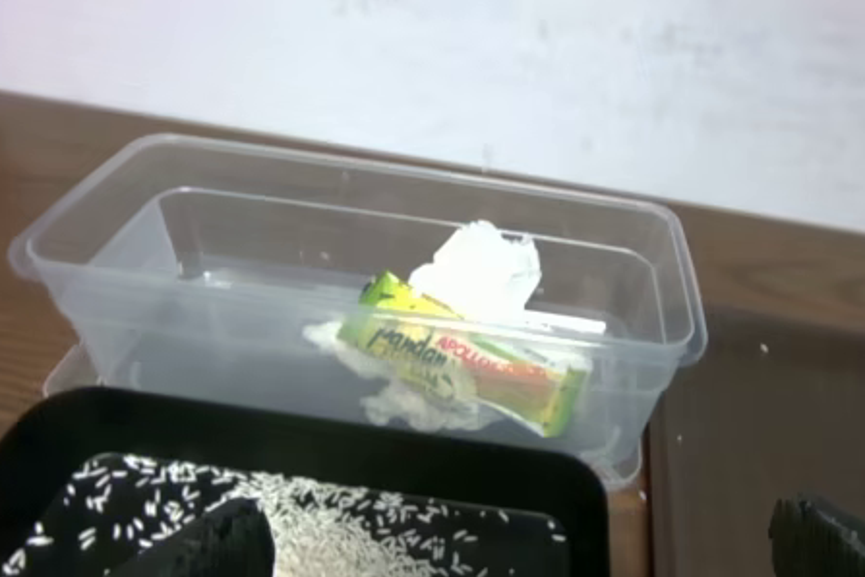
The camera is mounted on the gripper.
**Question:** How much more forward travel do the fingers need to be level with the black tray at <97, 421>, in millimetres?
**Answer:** About 182 millimetres along the axis.

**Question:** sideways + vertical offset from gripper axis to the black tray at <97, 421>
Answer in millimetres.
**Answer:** Move 208 millimetres left and 115 millimetres down.

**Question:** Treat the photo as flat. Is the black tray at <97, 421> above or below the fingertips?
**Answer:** The black tray at <97, 421> appears above the fingertips in the photo.

